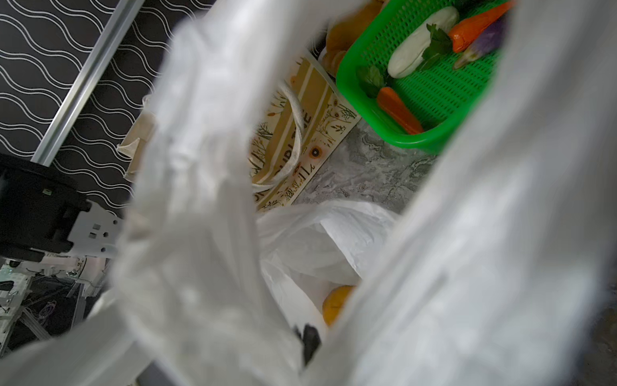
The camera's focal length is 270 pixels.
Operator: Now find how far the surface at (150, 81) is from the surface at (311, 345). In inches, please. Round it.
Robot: about 26in
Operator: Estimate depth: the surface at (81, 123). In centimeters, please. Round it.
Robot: about 56cm
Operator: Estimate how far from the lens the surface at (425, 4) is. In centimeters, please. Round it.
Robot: about 46cm
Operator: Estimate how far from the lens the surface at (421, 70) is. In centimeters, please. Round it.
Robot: about 47cm
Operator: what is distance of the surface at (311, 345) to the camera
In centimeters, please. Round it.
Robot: about 9cm
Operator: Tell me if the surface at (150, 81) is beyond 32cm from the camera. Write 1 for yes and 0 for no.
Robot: 1
